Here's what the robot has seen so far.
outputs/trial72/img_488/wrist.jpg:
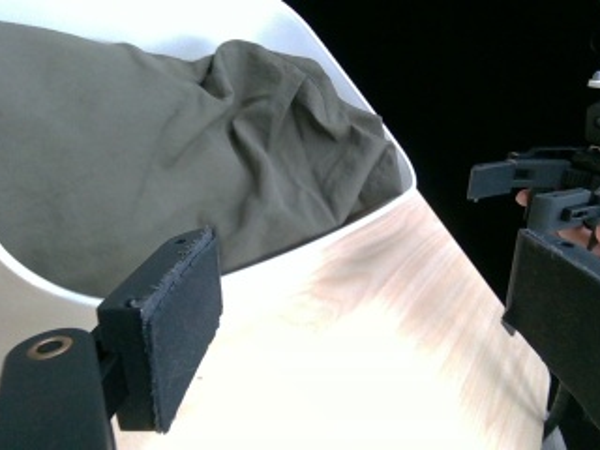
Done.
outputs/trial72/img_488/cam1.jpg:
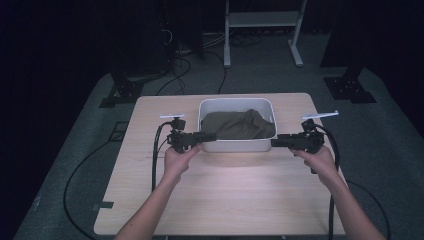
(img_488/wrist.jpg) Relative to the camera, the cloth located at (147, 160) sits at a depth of 18.3cm.
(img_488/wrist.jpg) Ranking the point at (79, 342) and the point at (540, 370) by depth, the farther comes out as the point at (540, 370).
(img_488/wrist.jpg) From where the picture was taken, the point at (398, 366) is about 32.1cm away.
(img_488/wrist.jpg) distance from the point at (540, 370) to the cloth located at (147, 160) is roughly 49.8cm
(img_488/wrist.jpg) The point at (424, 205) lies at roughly 52.7cm from the camera.
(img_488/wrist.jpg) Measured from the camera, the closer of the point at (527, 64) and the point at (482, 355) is the point at (482, 355).
